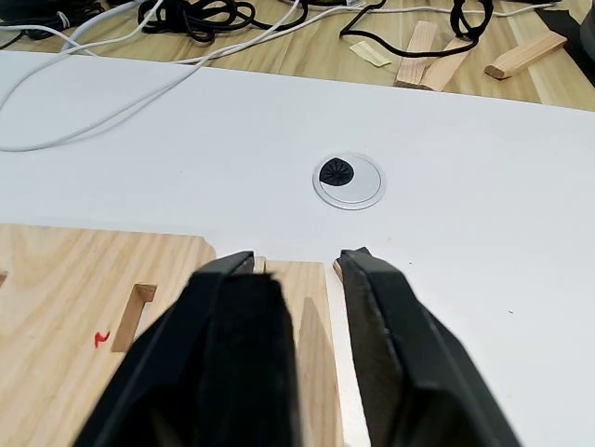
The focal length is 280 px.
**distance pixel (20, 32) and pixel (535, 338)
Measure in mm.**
611 mm

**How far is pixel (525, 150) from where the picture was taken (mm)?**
236 mm

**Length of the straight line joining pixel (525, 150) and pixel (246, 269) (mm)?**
267 mm

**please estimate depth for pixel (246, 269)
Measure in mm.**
90 mm

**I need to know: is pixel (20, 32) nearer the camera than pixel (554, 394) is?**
no

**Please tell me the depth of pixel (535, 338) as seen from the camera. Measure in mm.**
164 mm

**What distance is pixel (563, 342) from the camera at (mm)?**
163 mm

